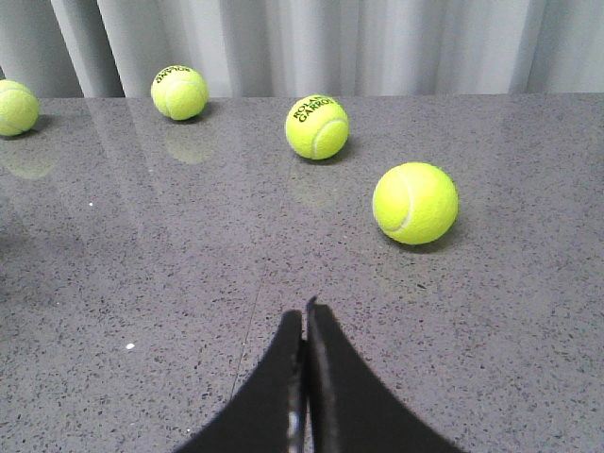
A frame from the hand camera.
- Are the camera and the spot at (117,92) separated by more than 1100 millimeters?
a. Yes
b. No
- b
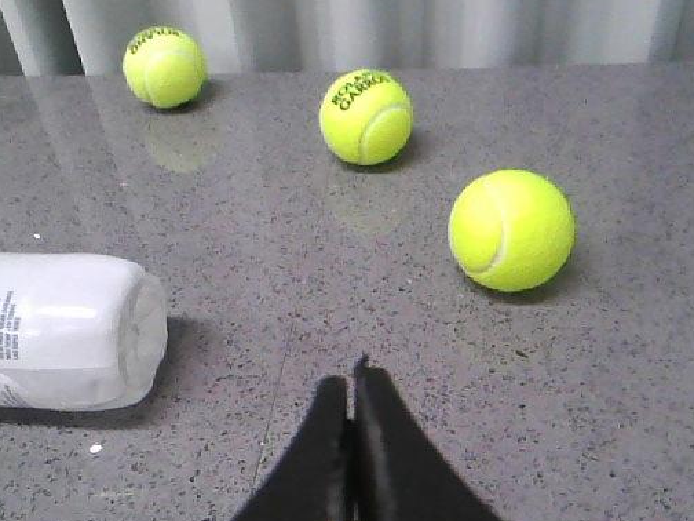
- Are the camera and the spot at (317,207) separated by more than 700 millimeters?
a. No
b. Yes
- a
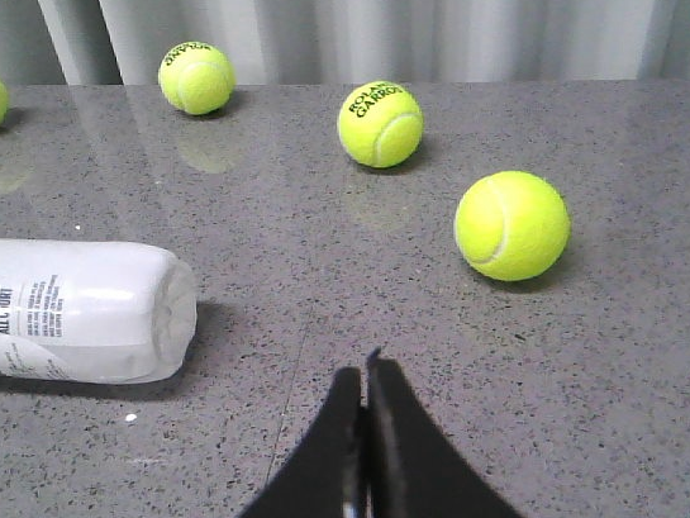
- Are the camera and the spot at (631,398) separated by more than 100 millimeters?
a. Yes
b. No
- a
